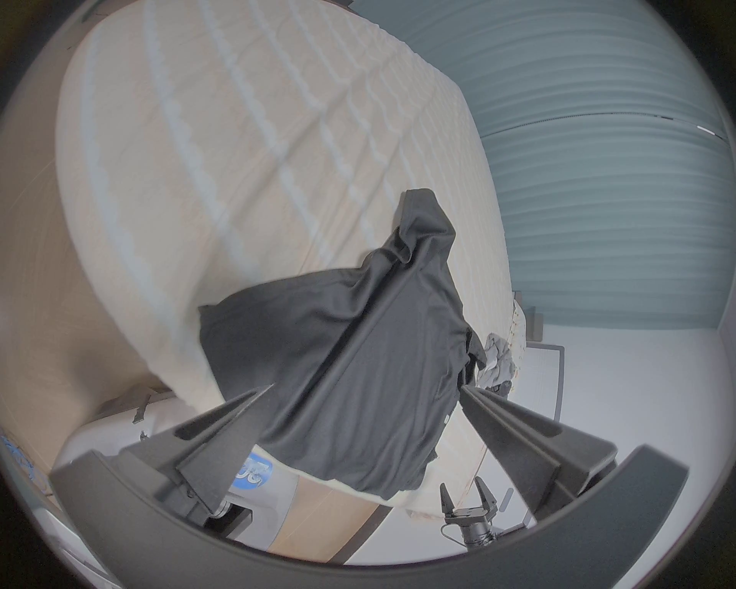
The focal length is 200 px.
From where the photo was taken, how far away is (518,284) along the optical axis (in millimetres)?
1548

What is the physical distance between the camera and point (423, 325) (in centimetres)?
33.5

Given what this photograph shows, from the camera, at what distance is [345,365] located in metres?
0.20

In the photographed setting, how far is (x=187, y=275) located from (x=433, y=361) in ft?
1.28

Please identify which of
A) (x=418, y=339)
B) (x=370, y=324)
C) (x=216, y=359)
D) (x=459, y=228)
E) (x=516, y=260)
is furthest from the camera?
(x=516, y=260)

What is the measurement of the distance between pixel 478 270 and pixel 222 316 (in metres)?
0.66

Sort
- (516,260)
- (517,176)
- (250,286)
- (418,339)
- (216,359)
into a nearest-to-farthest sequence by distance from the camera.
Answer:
(216,359)
(250,286)
(418,339)
(517,176)
(516,260)

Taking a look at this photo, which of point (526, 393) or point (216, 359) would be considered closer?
point (216, 359)

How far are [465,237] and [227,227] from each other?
52.7cm

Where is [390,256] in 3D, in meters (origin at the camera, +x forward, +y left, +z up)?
(0.252, -0.029, 0.048)

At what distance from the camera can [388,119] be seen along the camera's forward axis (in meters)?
0.26

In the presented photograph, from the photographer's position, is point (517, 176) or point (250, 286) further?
point (517, 176)

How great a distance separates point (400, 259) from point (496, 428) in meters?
0.22

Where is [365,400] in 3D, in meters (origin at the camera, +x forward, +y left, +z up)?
(0.238, 0.003, -0.138)

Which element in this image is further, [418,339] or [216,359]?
[418,339]

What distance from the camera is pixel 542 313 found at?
1.54 m

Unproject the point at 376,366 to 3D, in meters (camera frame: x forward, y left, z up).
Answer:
(0.253, -0.012, -0.095)

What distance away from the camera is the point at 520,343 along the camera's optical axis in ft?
3.63

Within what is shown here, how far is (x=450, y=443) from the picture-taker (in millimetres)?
503

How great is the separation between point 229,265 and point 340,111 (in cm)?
23.4

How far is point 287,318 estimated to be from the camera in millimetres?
164

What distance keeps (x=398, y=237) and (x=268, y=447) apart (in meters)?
0.29

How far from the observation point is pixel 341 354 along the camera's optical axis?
0.20 m
